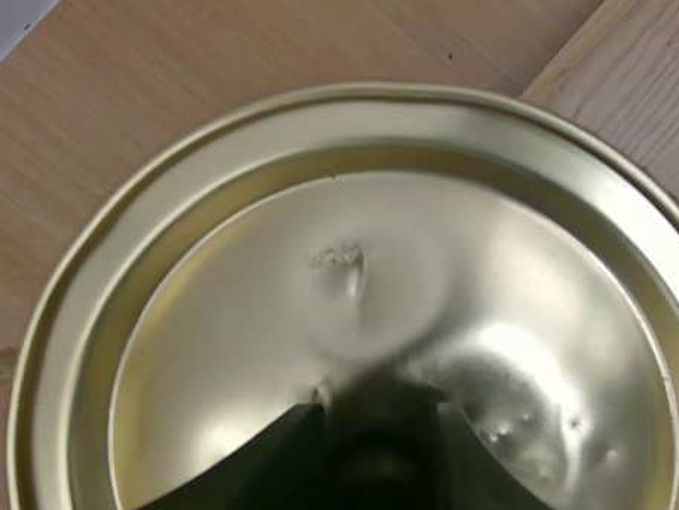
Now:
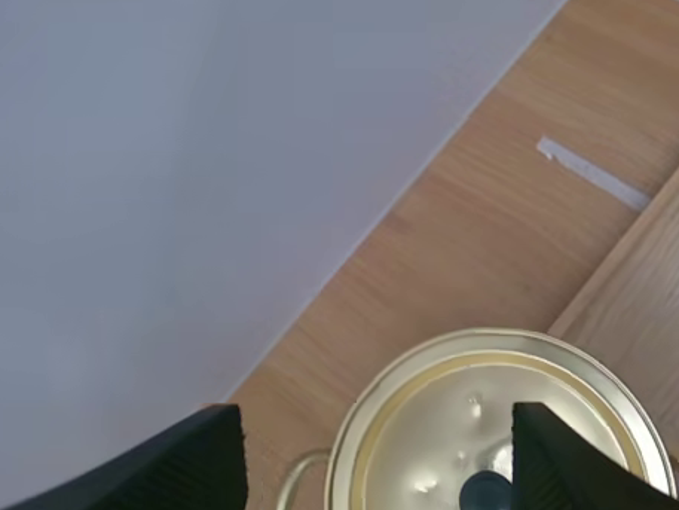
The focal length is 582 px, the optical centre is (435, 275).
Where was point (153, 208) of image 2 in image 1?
out of view
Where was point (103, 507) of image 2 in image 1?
on the gripper
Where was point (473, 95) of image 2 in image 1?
out of view
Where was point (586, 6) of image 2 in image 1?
out of view
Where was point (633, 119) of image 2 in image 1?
out of view
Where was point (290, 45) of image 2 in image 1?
out of view
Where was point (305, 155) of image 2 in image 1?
out of view
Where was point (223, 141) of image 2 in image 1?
out of view
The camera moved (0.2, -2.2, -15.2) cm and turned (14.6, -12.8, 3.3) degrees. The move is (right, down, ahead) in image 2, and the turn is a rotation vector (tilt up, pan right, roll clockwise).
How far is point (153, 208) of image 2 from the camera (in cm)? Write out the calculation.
In image 1: out of view, so can't triangulate
Depth by eye ≈ 26.0 cm
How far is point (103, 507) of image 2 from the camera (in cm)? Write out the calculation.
In image 1: it moves with the camera, so can't triangulate
Depth by eye ≈ 7.3 cm
